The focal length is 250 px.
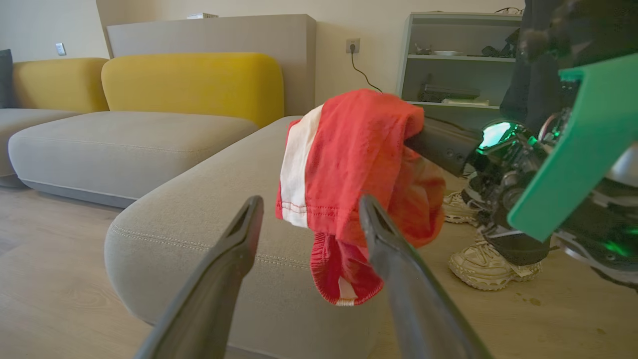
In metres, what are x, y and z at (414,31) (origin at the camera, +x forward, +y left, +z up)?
(1.370, -0.564, 0.800)

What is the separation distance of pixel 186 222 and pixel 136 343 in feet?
1.225

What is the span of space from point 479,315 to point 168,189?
0.850 meters

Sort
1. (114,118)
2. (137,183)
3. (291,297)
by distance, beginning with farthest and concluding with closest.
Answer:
(114,118) > (137,183) > (291,297)

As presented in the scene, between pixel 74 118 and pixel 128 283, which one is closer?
pixel 128 283

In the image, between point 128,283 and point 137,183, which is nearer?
point 128,283

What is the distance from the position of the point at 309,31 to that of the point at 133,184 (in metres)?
1.160

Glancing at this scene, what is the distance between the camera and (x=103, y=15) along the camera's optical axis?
1550mm

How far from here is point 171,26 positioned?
4.753 feet

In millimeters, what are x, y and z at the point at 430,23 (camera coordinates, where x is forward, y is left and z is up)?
(1336, -645, 829)

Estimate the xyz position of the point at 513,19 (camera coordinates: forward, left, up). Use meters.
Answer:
(1.225, -1.046, 0.804)

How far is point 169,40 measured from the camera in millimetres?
1485

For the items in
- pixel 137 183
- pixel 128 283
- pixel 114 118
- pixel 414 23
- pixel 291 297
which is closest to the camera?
pixel 291 297

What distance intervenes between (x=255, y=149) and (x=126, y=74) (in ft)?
3.836

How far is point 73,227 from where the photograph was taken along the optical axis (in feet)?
3.079

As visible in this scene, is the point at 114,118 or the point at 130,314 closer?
the point at 130,314

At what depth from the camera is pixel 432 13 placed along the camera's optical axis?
128.9 centimetres

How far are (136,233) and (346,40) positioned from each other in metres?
1.518

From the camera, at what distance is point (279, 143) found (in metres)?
0.796

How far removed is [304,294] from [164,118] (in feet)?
3.791

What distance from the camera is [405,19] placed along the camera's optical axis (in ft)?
4.616

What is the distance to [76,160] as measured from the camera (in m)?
0.940

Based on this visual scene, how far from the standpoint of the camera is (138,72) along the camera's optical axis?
1319mm
